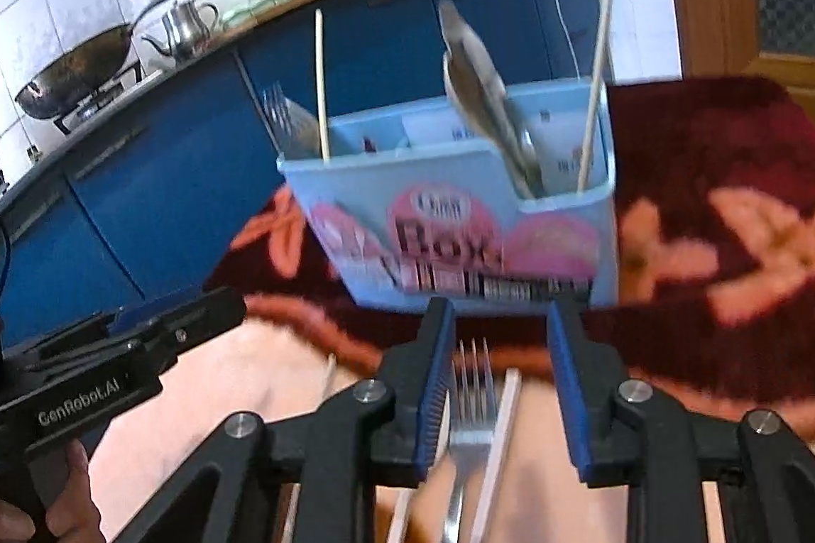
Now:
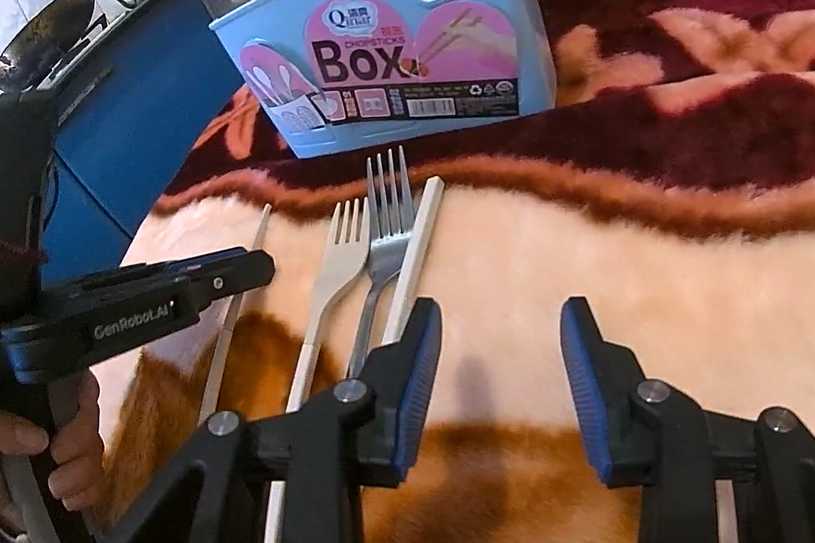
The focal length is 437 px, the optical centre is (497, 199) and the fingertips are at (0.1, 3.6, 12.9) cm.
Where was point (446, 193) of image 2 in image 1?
[524, 385]
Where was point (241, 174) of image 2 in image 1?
[293, 304]
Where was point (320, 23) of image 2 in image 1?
[408, 203]
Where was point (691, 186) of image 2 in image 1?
[740, 399]
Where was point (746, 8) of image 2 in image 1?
[795, 191]
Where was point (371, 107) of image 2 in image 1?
[447, 283]
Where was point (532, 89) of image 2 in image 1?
[604, 286]
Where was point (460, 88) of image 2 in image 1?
[538, 281]
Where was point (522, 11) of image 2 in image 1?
[610, 222]
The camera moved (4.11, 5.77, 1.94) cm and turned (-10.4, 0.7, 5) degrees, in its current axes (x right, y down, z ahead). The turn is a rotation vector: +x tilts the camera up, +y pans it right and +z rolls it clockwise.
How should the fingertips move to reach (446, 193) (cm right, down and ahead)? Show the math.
Match in image 1: (524, 385)
Lens distortion: too large to triangulate
Depth ≈ 20.1 cm
Right of the camera = (x - centre x) * depth / focal length = (446 - 497) * 20.1 / 437 = -2.3 cm
Down from the camera = (y - centre y) * depth / focal length = (193 - 199) * 20.1 / 437 = -0.3 cm
Offset = (right, down, depth) - fingertips = (-2.3, -0.3, 20.1) - (0.1, 3.6, 12.9) = (-2.4, -3.9, 7.2) cm
Is that point where the fingertips would close? no
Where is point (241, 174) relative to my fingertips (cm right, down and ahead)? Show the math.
Match in image 1: (293, 304)
Lens distortion: too large to triangulate
Depth ≈ 29.4 cm
Right of the camera ≈ -19.8 cm
Down from the camera ≈ -1.9 cm
Offset = (right, down, depth) - fingertips = (-19.8, -1.9, 29.4) - (0.1, 3.6, 12.9) = (-19.9, -5.5, 16.5) cm
Is that point where the fingertips would close? no
